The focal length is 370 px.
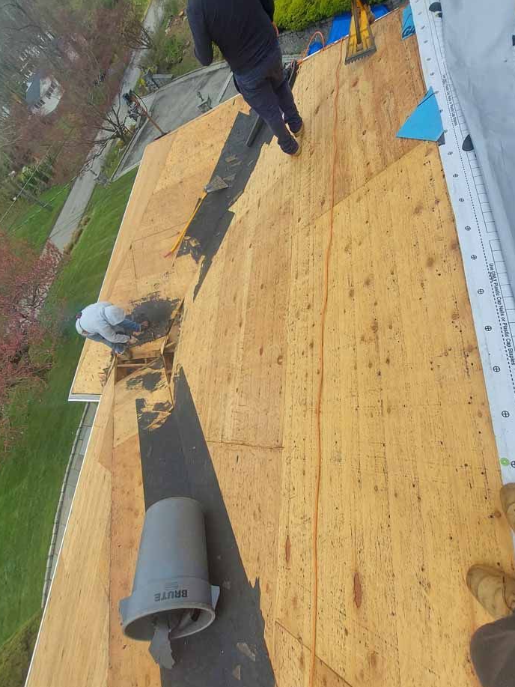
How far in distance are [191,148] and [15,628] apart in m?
8.92

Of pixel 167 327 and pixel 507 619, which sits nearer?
pixel 507 619

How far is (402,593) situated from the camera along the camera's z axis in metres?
1.80

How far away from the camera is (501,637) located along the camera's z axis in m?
1.36

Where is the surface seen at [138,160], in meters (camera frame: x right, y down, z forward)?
(-4.73, -7.29, 14.40)

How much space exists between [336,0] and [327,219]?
275 inches

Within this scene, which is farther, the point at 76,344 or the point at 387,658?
the point at 76,344

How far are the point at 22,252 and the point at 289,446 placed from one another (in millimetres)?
12639

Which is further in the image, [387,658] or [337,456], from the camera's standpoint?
[337,456]

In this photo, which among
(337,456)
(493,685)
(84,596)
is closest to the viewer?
(493,685)

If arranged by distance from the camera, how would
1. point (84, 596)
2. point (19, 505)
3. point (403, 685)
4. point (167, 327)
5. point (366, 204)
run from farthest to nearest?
point (19, 505) > point (167, 327) > point (84, 596) > point (366, 204) > point (403, 685)

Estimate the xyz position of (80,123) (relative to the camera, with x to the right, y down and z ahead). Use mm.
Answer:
(-7547, -9384, 15302)

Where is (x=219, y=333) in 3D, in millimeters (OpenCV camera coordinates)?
(-365, -96, 3534)

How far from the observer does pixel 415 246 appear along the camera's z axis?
2323mm

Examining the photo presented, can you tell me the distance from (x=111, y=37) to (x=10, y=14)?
7.21 meters

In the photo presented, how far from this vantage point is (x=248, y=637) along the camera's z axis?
237 cm

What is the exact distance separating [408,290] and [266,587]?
6.81 ft

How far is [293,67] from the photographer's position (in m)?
4.17

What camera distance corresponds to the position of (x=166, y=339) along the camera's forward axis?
14.0 feet

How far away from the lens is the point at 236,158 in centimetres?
453

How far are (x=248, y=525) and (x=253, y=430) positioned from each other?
0.66 meters

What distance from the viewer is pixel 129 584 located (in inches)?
122

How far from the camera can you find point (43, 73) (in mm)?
19642
